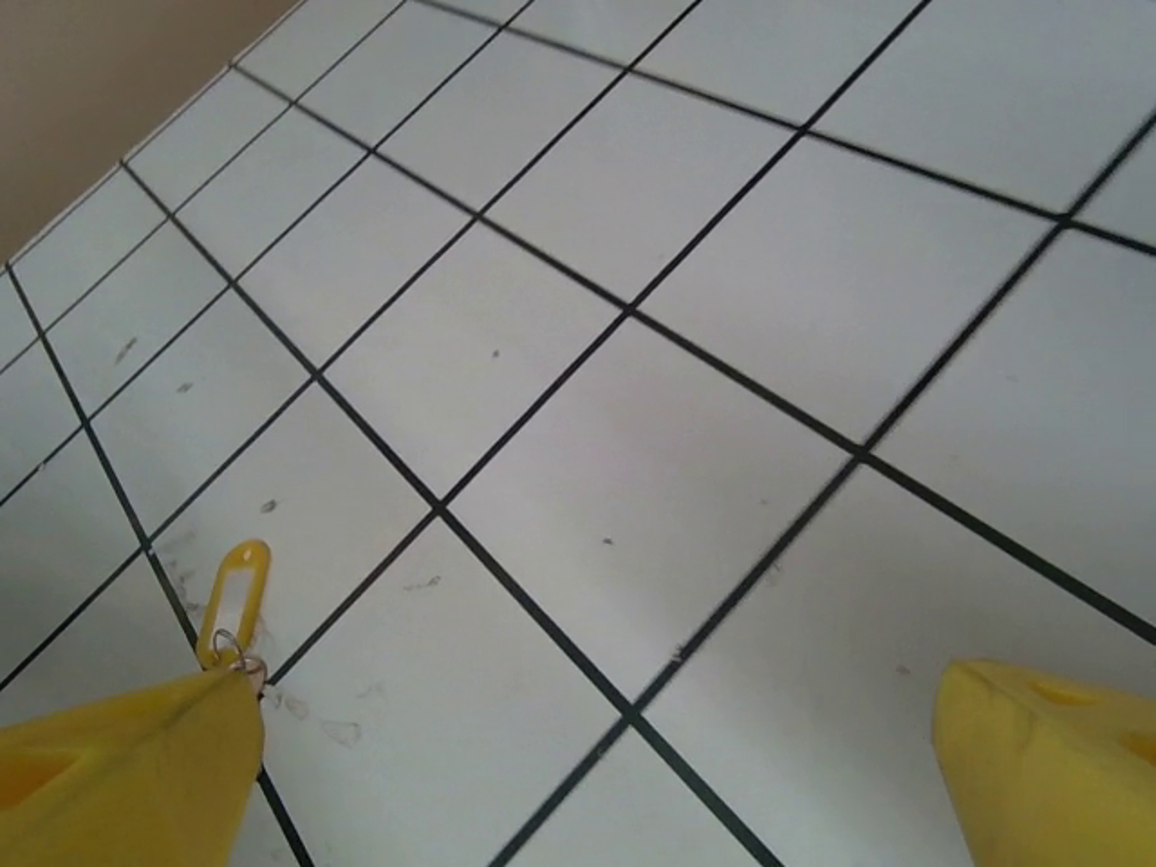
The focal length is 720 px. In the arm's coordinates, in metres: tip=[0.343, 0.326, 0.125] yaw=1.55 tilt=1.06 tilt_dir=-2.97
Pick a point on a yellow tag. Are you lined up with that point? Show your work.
Yellow tag: at (242, 573)
Going straight down, the gripper lands at: (731, 794)
Offset right in the image ≈ -0.175 m
Offset up in the image ≈ 0.083 m
Image right, in the arm's axes = (cos(yaw), sin(yaw)) = (cos(1.55), sin(1.55)) = (0.021, 1.000)
Image up, in the arm's axes = (-sin(yaw), cos(yaw)) = (-1.000, 0.021)
Move = offset right · image right + offset up · image up = -0.175 · (0.021, 1.000) + 0.083 · (-1.000, 0.021) = (-0.087, -0.173) m
Target = tip + move = (0.343, 0.326) + (-0.087, -0.173) = (0.256, 0.153) m
Distance to move = √((-0.087)² + (-0.173)²) = 0.194 m
Lined up (within 0.02 m)? 0.194 ≥ 0.02, so no
